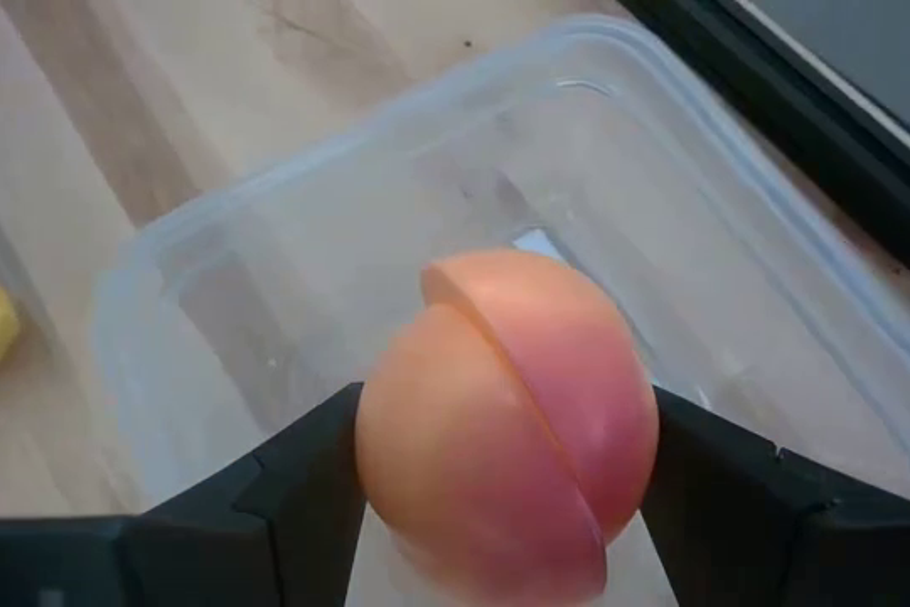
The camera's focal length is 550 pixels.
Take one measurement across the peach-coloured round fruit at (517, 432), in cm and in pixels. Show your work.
Physical size ≈ 4.4 cm
Edges: (373, 371), (644, 486)
Size in pixels = √((644 − 373)² + (486 − 371)²) = 294 px
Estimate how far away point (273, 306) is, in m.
0.21
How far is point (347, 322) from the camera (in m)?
0.20
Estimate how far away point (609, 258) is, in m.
0.21
